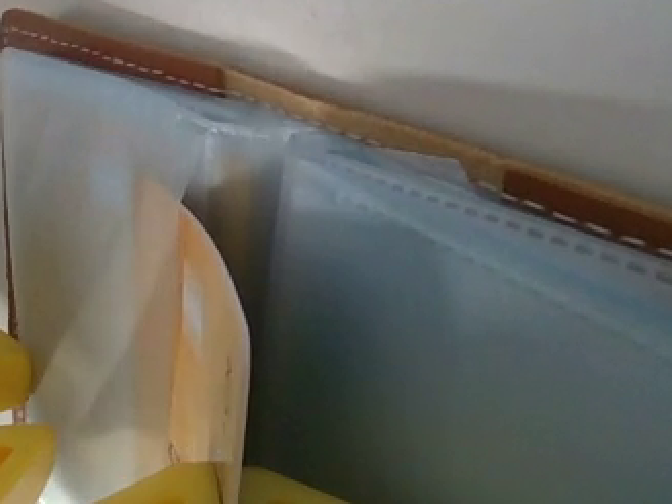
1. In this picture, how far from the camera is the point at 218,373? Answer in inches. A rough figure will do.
roughly 4in
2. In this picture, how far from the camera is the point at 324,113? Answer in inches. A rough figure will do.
roughly 4in
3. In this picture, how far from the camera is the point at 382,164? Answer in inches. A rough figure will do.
roughly 4in
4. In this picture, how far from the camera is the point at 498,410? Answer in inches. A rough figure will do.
roughly 3in
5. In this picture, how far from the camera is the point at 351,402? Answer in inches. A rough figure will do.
roughly 4in
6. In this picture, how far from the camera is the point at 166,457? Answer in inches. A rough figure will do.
roughly 5in
